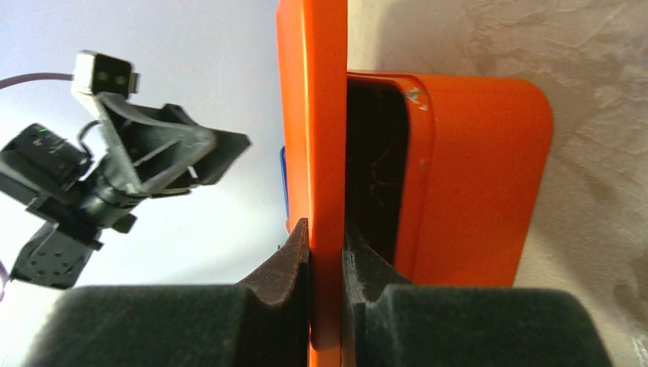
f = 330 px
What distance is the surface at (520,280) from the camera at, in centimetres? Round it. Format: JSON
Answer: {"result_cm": 14}
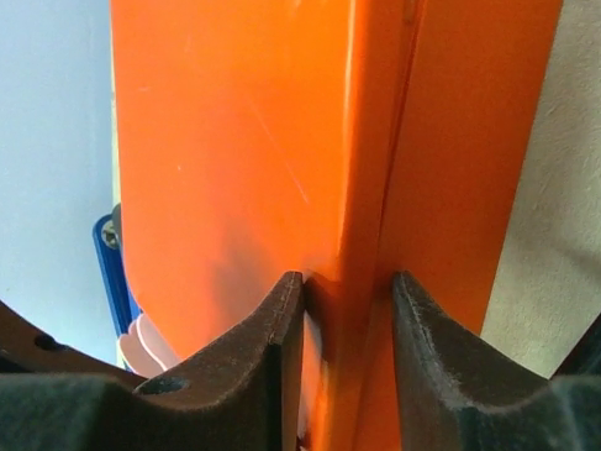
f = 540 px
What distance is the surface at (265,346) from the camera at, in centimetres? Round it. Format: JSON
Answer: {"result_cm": 9}
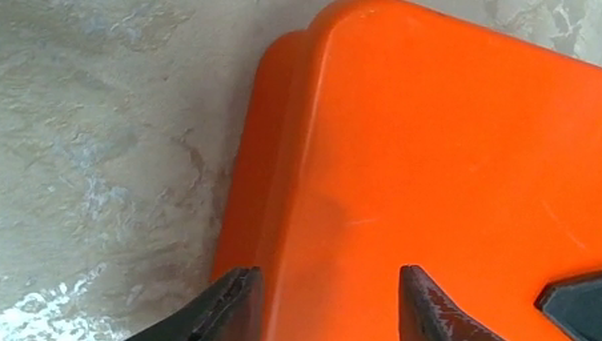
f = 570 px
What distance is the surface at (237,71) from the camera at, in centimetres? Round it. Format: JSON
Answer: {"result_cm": 22}
